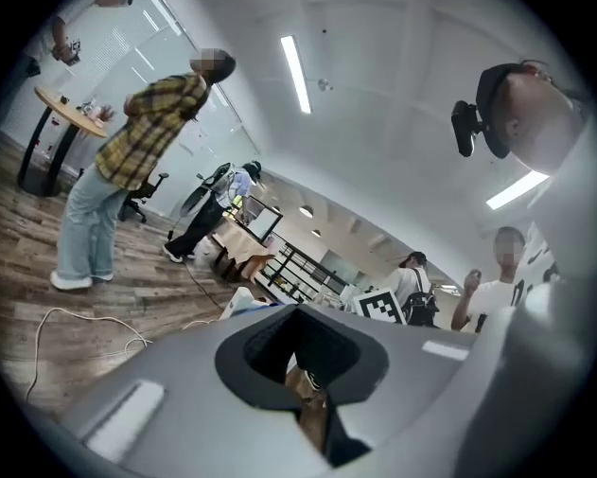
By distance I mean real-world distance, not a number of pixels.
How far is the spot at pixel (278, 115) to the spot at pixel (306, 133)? Roughly 84.1 centimetres.
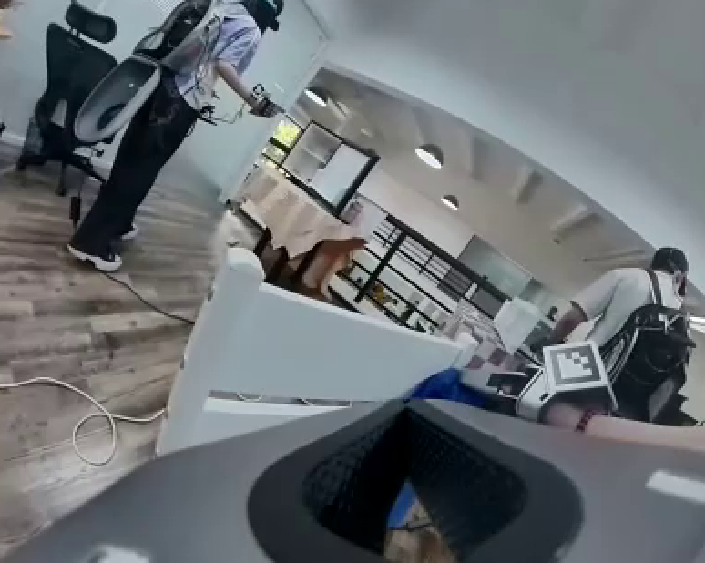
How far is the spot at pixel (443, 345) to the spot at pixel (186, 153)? Roughly 308.6 centimetres.
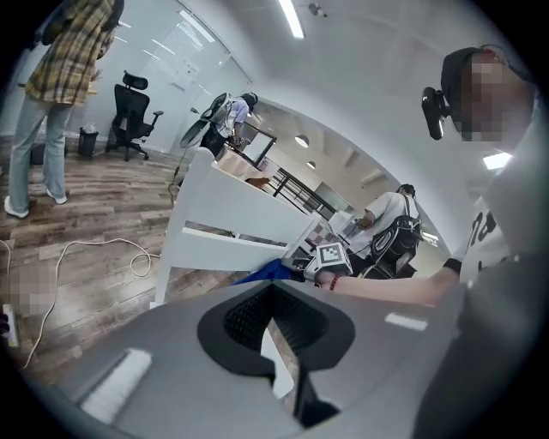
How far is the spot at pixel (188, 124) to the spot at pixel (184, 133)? Roughly 19.5 centimetres.
